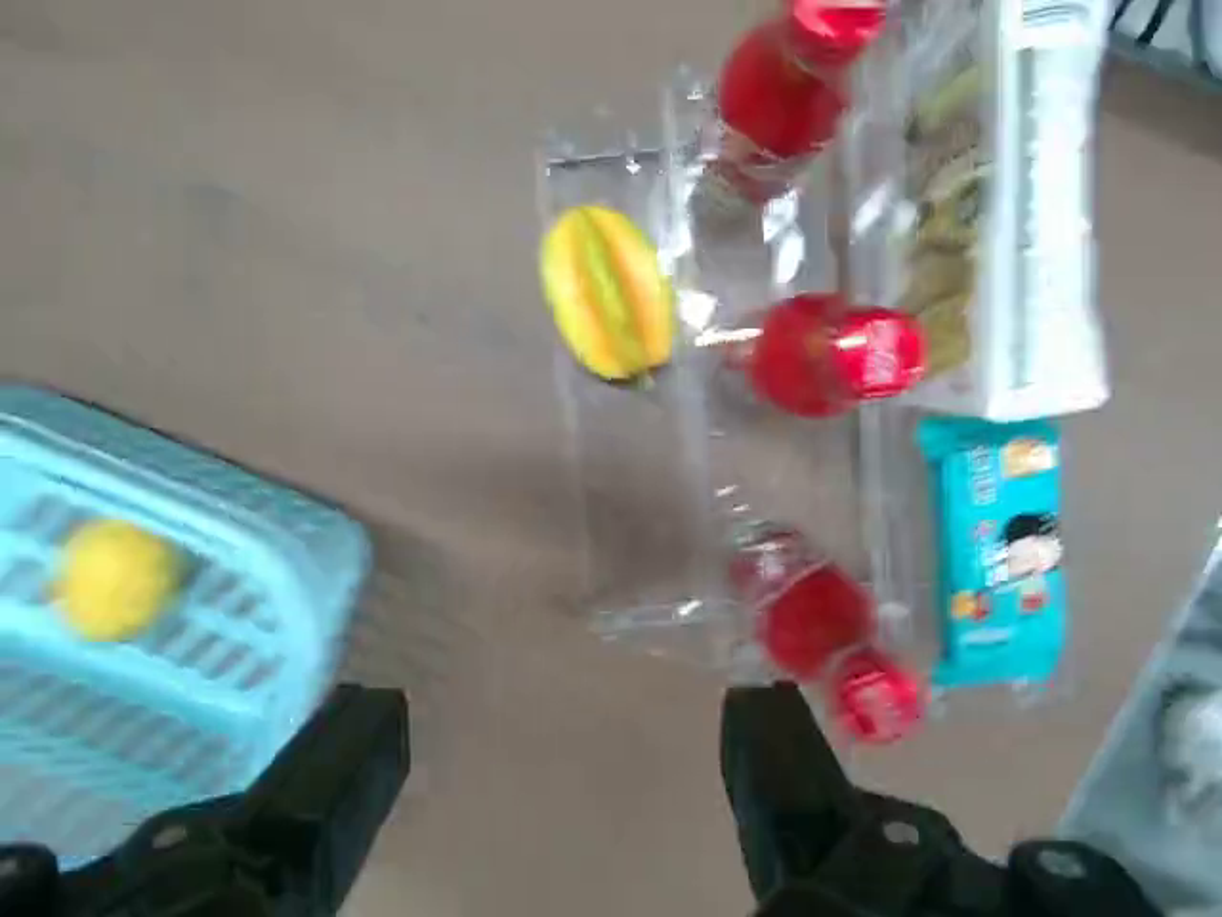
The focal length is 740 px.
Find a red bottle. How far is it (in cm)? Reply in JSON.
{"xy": [783, 100], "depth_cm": 26.3}
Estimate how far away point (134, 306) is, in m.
0.476
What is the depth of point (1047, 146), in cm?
22.8
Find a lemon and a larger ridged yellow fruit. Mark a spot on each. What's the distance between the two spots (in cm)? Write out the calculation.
Lemon: at (117, 581), depth ≈ 44.6 cm
Larger ridged yellow fruit: at (608, 295), depth ≈ 40.9 cm
Difference in the image plane ≈ 34.2 cm
Depth difference = 44.6 - 40.9 = 3.7 cm
Distance = sqrt(difference in the image plane^2 + depth difference^2) = sqrt(34.2^2 + 3.7^2) = 34.4 cm
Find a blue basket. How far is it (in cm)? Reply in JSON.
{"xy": [121, 734], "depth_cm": 46.1}
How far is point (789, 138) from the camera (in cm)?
27.7
